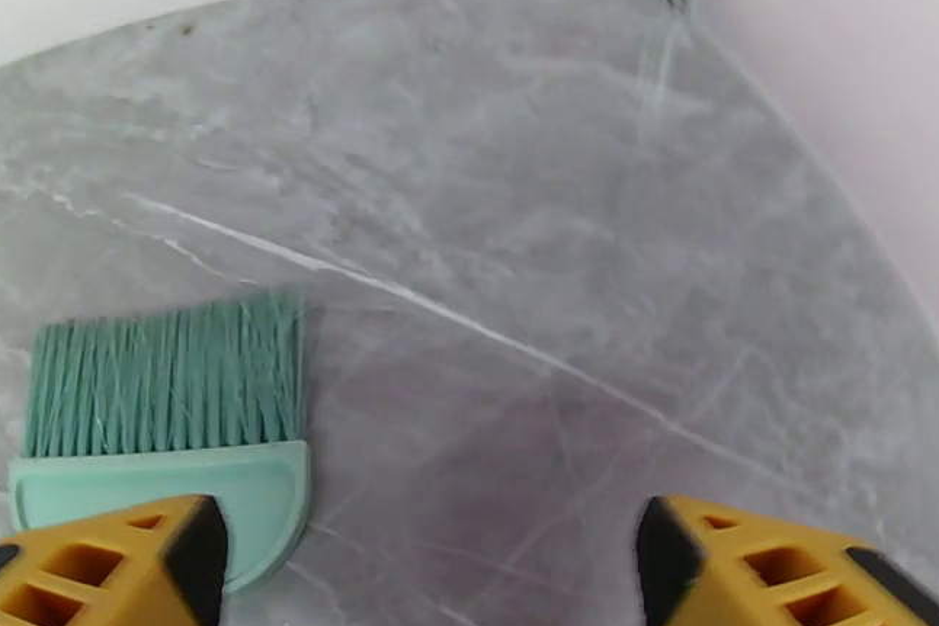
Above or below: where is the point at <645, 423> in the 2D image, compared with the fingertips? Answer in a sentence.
The point at <645, 423> appears above the fingertips in the 2D image.
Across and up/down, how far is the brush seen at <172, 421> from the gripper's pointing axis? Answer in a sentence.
The alignment correction needed for the brush seen at <172, 421> in gripper coordinates is 3.7 inches to the left and 2.8 inches down.
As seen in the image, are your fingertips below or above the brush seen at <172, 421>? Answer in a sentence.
In the image, the fingertips are below the brush seen at <172, 421>.
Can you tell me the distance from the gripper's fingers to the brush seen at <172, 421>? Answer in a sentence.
The straight-line distance between the gripper tips and the brush seen at <172, 421> is 5.8 inches.
